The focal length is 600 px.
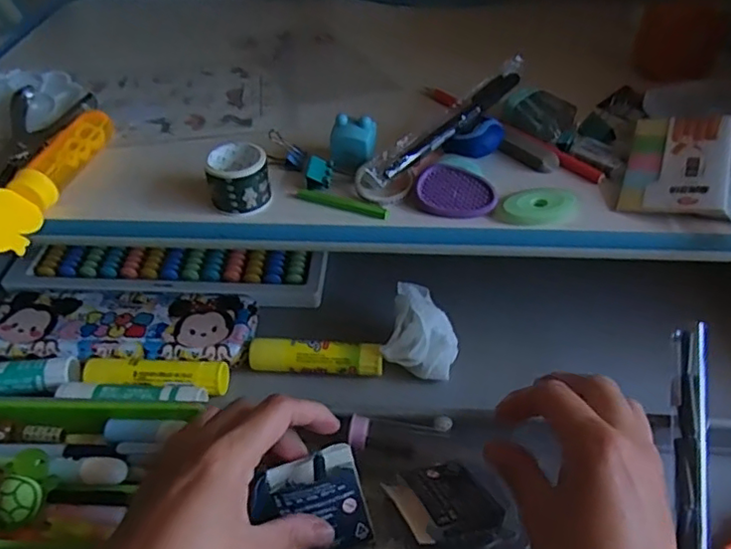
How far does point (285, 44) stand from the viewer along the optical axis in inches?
22.18

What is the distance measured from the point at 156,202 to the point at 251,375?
0.448 feet

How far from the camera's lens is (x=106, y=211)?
14.90 inches

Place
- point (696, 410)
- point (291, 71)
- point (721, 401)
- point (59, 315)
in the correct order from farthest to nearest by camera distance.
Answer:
point (291, 71), point (59, 315), point (721, 401), point (696, 410)

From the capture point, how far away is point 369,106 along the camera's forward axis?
489mm

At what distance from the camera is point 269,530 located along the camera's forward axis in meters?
0.282

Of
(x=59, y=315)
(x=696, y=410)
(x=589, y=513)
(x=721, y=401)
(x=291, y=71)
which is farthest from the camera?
(x=291, y=71)

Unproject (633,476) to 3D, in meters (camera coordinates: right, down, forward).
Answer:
(0.115, 0.087, 0.255)

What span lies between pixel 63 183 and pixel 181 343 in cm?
13.1

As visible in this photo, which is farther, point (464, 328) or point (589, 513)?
point (464, 328)

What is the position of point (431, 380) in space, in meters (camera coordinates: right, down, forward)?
(0.047, 0.075, 0.425)

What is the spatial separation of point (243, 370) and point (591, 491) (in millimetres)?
259

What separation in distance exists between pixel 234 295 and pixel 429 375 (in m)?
0.165

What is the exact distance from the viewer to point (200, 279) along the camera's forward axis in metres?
0.493

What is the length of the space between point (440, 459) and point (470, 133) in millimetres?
207

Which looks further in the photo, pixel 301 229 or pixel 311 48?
pixel 311 48

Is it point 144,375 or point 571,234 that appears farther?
point 144,375

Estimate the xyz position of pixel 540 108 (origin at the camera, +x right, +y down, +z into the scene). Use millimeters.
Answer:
(124, -117, 431)

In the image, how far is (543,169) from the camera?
0.397 meters

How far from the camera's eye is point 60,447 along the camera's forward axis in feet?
1.202

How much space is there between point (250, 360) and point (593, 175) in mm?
262

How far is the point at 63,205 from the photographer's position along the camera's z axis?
0.381 m

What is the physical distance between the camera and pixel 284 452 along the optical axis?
320 millimetres
